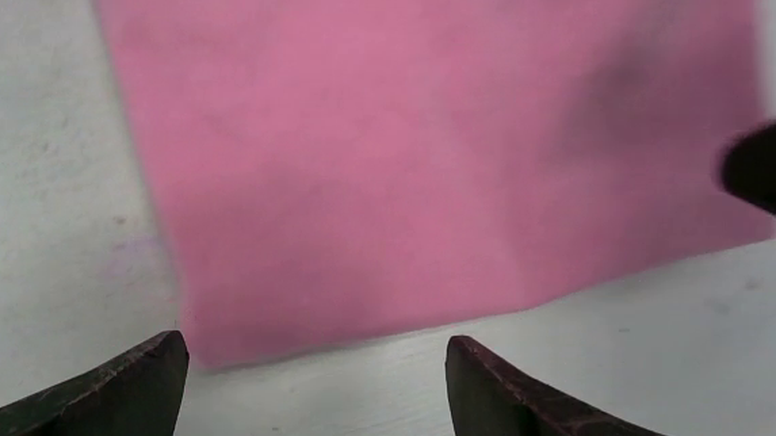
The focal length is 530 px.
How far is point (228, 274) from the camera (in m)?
0.205
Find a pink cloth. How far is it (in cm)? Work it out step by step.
Pixel: (389, 145)
Edge pixels: (143, 162), (761, 115)
Apparent size = sqrt((761 - 143)**2 + (162 - 115)**2) = 620 px
Physical size ~ 25.4 cm
Depth = focal length * physical size / apparent size = 530 * 25.4 / 620 = 21.7 cm
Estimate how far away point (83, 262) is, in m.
0.197
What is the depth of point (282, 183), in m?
0.201
